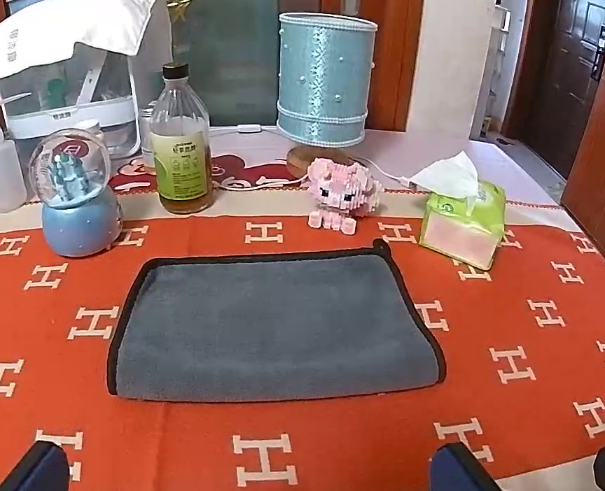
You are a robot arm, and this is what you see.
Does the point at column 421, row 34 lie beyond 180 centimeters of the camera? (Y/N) N
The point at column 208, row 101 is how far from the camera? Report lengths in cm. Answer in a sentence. The point at column 208, row 101 sits 82.5 centimeters from the camera.
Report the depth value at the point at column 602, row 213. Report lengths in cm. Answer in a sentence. From the lens, the point at column 602, row 213 is about 182.2 centimeters away.
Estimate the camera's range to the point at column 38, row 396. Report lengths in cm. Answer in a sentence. The point at column 38, row 396 has a depth from the camera of 31.7 centimeters.
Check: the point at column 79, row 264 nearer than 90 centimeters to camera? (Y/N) Y
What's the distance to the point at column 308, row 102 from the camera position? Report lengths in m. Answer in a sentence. Looking through the camera, the point at column 308, row 102 is about 0.575 meters away.
